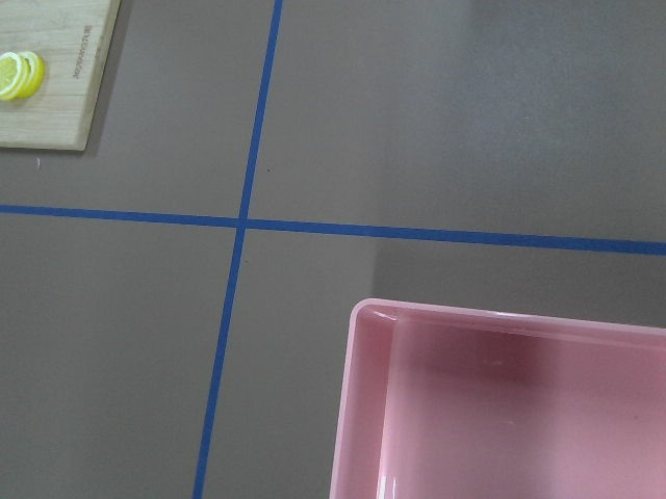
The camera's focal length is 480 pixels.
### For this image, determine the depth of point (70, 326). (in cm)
54.5cm

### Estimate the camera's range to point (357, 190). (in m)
0.463m

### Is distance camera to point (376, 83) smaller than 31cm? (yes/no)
no

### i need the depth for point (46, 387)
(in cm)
54.1cm

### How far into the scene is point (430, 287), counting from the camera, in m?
0.426m

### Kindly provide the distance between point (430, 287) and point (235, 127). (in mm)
269mm

